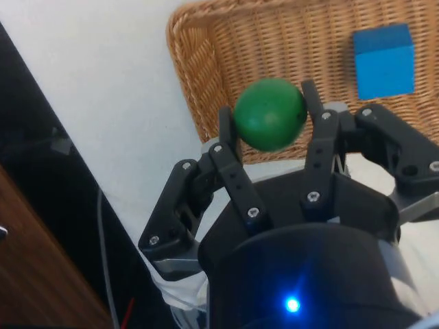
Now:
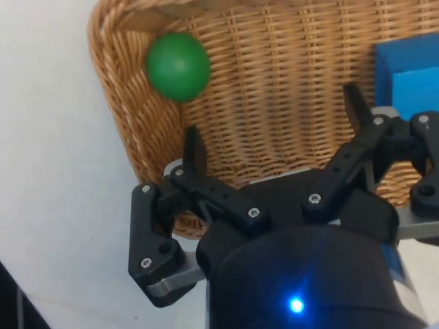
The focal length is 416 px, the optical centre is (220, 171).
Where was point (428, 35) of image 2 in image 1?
[388, 24]
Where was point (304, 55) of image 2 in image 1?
[305, 39]
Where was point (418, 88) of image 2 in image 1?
[371, 62]
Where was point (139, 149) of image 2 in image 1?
[195, 102]
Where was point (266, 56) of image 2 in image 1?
[279, 40]
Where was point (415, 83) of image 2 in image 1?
[368, 59]
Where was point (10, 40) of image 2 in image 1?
[114, 31]
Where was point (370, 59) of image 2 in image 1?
[350, 42]
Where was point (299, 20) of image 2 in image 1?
[300, 16]
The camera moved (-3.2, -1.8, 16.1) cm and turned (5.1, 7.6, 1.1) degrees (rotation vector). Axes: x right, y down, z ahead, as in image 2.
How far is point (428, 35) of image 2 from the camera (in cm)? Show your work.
Same point in image 1: (388, 24)
Lens distortion: small
Without the rotation = (388, 24) rotated by (-5.1, -7.6, -1.1) degrees = (321, 67)
Shift in x = 321 − 428 = -107 px
Pixels from centre = 321 − 220 = 101 px
Depth = (focal length × move right − pixels from centre × move ahead) ÷ shift = (416 × (-3.2) − 101 × 16.1) ÷ (-107) = (-1331.2 − 1626.1) ÷ (-107) = -2957.3 ÷ (-107) = 27.6 cm
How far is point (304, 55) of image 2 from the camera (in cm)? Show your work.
Same point in image 1: (305, 39)
Lens distortion: small
Without the rotation = (305, 39) rotated by (-5.1, -7.6, -1.1) degrees = (245, 80)
Shift in x = 245 − 304 = -59 px
Pixels from centre = 245 − 220 = 25 px
Depth = (focal length × move right − pixels from centre × move ahead) ÷ shift = (416 × (-3.2) − 25 × 16.1) ÷ (-59) = (-1331.2 − 402.5) ÷ (-59) = -1733.7 ÷ (-59) = 29.4 cm
